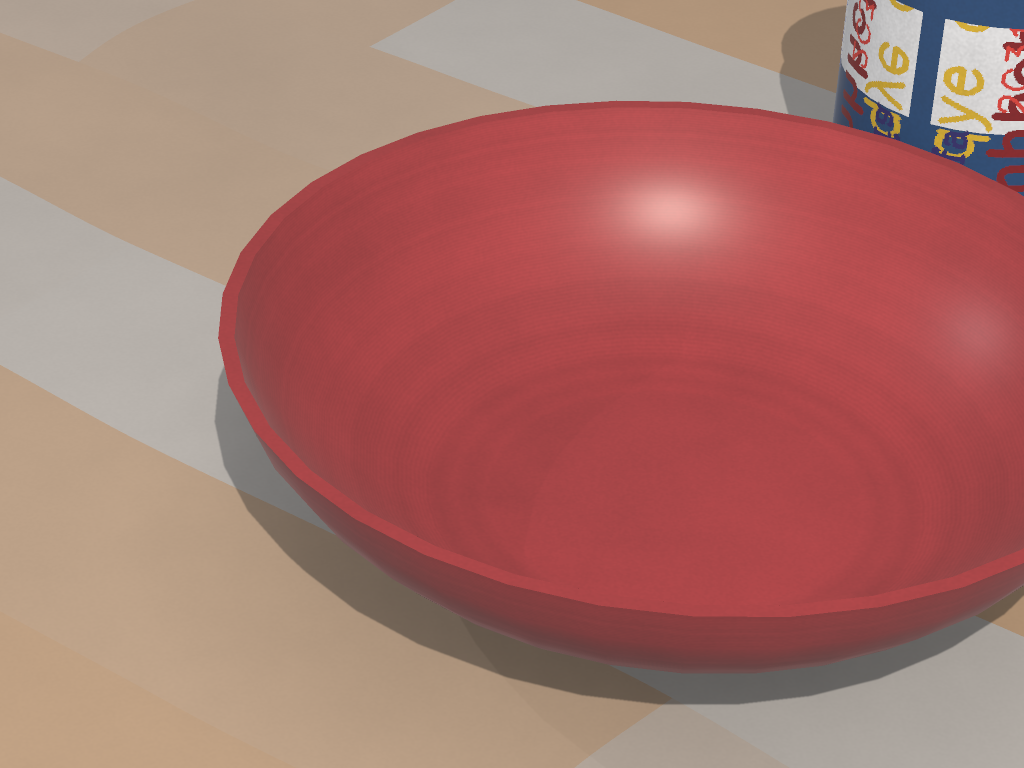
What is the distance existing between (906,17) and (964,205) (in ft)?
0.141

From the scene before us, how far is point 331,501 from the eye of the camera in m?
0.442

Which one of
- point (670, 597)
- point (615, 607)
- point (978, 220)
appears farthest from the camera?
point (978, 220)

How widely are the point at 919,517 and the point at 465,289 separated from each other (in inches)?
4.26

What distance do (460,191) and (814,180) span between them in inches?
3.01

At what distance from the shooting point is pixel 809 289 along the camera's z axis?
559 millimetres

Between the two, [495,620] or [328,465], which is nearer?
[495,620]

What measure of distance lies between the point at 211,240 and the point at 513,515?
0.417ft

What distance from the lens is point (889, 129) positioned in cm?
57.1

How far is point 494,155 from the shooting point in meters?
0.558

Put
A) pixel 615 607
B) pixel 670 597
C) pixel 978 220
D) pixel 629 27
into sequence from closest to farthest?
pixel 615 607, pixel 670 597, pixel 978 220, pixel 629 27

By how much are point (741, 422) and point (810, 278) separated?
0.041m

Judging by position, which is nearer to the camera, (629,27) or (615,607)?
(615,607)

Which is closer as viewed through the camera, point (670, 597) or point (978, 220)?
point (670, 597)

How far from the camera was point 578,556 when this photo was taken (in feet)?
1.637

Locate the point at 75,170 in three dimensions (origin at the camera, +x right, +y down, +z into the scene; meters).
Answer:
(-0.104, -0.051, 0.623)

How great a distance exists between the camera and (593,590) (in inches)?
19.31

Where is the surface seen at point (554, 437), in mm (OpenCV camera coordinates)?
(9, 11, 531)

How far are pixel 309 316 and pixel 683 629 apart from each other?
13.0 cm

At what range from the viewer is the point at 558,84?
66.9 centimetres

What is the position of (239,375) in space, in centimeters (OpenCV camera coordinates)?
(-4.9, -0.2, 47.3)

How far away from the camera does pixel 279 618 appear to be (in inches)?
19.15

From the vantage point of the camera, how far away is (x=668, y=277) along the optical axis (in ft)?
1.850
